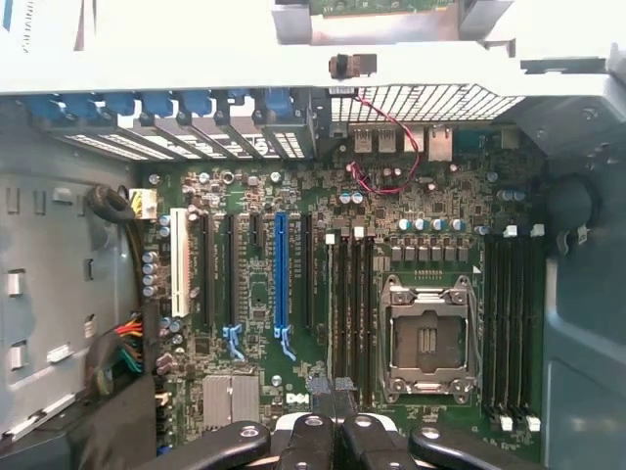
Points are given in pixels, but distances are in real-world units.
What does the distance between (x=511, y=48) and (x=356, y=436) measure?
13.46 inches

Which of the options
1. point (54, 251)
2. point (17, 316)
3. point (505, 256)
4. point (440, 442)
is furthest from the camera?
point (505, 256)

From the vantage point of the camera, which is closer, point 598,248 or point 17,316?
point 17,316

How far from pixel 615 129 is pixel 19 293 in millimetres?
317

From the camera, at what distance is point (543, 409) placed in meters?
0.304

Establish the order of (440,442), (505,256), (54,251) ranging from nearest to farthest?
1. (440,442)
2. (54,251)
3. (505,256)

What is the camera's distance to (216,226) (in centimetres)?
31.8

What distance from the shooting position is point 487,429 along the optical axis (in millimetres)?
311

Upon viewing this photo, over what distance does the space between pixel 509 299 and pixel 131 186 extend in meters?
0.319

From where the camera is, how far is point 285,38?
318mm

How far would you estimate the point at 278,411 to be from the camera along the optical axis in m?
0.319

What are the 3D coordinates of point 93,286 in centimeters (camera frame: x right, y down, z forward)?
(-15.3, 3.3, 26.8)

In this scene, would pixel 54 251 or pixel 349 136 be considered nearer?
pixel 54 251

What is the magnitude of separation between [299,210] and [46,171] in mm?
172

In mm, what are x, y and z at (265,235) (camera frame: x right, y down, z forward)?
(-38, -3, 316)

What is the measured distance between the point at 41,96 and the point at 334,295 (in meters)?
0.228

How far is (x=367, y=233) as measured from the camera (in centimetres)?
29.2

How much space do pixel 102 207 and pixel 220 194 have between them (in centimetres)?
9.1

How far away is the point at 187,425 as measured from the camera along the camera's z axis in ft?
1.063

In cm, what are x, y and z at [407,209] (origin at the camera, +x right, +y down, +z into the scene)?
(7.6, -2.4, 31.0)

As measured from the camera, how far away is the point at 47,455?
197mm

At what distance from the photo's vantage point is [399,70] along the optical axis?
0.158 m
